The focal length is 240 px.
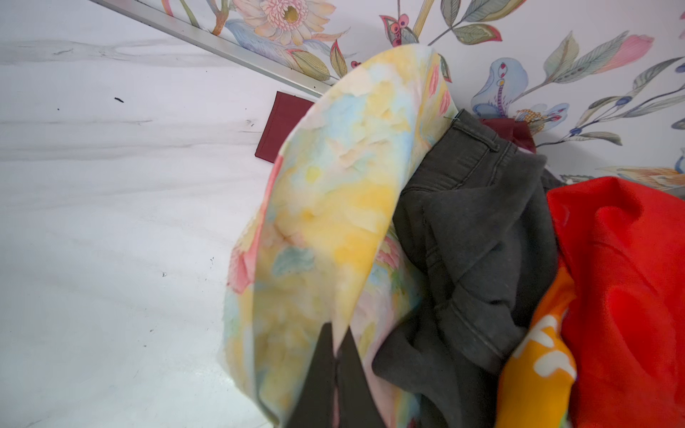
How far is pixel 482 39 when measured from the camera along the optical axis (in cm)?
27.2

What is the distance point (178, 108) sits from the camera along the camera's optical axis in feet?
1.038

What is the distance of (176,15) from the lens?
1.206 feet

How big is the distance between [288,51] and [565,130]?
422mm

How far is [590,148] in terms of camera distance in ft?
1.181

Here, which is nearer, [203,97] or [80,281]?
[80,281]

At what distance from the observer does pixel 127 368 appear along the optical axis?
0.240 meters

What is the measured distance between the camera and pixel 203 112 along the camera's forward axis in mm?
323

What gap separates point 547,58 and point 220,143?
402 mm

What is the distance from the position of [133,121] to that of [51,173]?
98 mm

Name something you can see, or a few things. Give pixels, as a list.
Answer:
- cloth (334,208)

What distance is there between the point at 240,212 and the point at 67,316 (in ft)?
0.619

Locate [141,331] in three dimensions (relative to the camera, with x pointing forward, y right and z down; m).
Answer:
(0.250, -0.201, 0.126)

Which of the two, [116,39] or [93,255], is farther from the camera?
[116,39]

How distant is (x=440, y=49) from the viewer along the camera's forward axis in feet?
0.969

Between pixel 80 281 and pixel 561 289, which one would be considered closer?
pixel 561 289

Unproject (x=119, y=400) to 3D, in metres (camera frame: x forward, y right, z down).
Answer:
(0.233, -0.209, 0.181)

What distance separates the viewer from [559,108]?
31.7 cm
